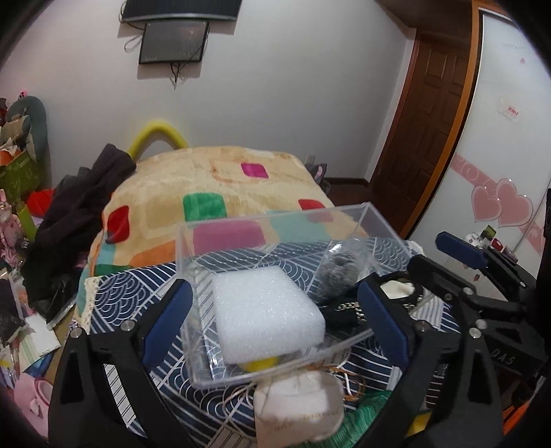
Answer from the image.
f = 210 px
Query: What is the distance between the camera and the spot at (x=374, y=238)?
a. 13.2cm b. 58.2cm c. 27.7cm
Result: c.
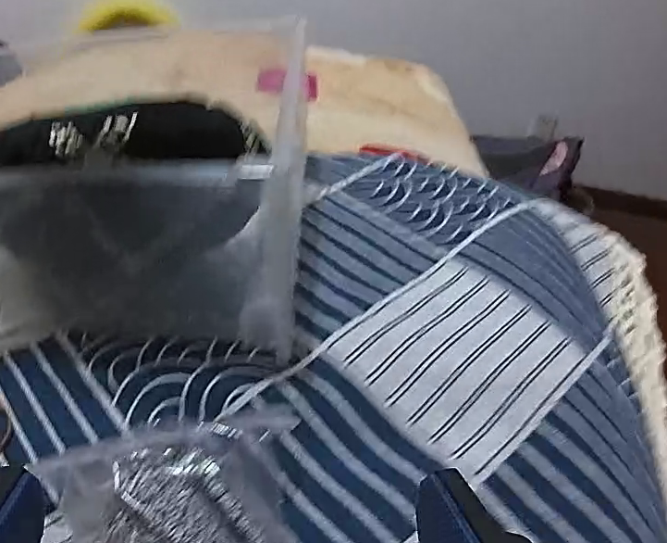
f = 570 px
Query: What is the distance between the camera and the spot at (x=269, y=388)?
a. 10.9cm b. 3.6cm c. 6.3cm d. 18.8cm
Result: d.
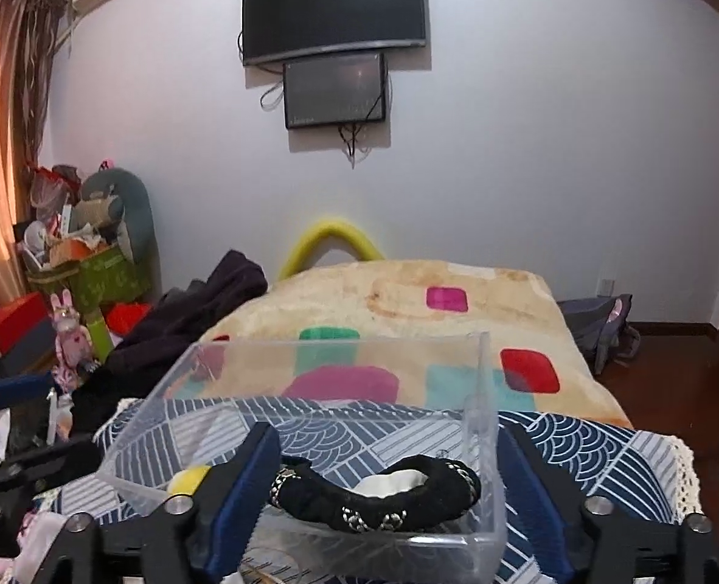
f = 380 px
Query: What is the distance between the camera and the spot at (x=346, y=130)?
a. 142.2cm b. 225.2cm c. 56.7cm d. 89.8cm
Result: a.
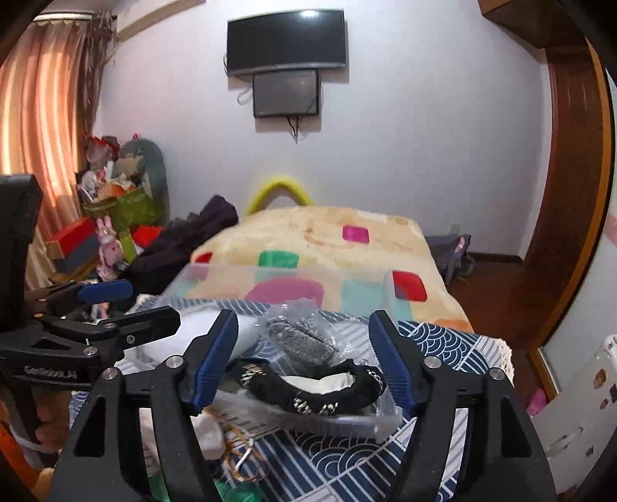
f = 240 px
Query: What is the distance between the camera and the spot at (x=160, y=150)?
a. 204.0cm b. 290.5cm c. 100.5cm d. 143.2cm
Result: d.
